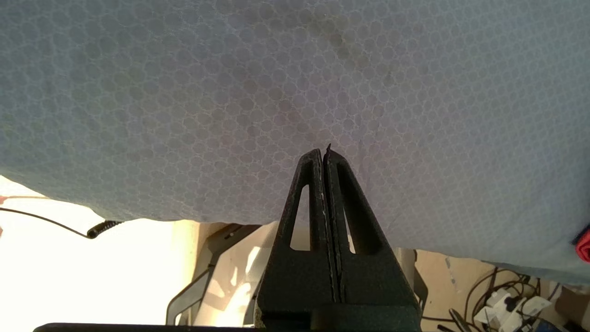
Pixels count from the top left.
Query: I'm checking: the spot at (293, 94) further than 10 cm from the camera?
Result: Yes.
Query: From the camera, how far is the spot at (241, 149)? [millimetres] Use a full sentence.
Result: From where the picture was taken, the spot at (241, 149) is about 171 mm away.
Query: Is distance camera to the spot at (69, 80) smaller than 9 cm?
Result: No.
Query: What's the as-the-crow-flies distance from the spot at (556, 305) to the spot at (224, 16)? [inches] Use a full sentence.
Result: The distance of the spot at (556, 305) from the spot at (224, 16) is about 61.5 in.
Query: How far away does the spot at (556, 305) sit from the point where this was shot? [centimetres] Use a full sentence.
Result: The depth of the spot at (556, 305) is 114.8 cm.
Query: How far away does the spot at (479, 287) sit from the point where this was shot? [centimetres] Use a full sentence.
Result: The spot at (479, 287) has a depth from the camera of 102.9 cm.
